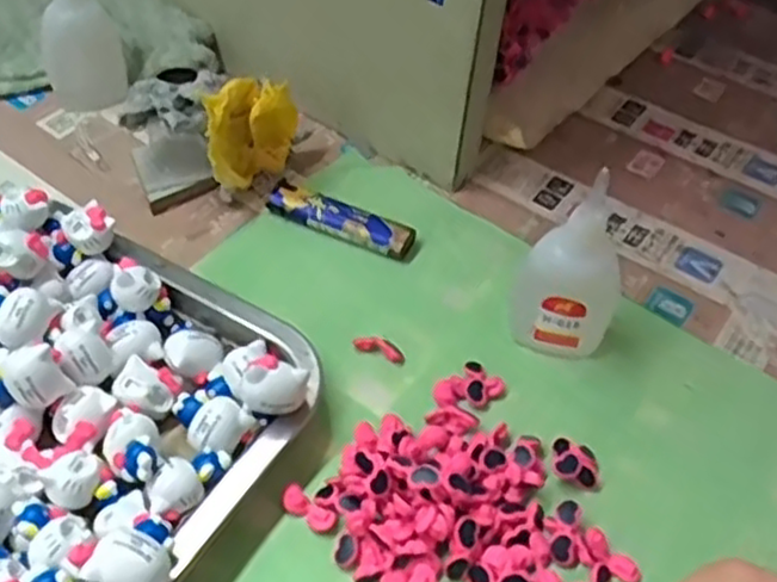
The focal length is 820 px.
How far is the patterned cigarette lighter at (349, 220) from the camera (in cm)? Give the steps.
Opposite edges: (269, 193), (412, 247)
True size ~ 8.0 cm
Size in the image = sqrt((412 - 269)**2 + (247 - 193)**2) = 153 px
Distance = focal length * true size / size in the image = 820 * 8.0 / 153 = 42.9 cm
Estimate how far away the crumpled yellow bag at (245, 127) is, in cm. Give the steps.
Opposite edges: (246, 77), (246, 189)
True size ~ 5.9 cm
Size in the image = 189 - 77 = 112 px
Distance = focal length * true size / size in the image = 820 * 5.9 / 112 = 43.2 cm
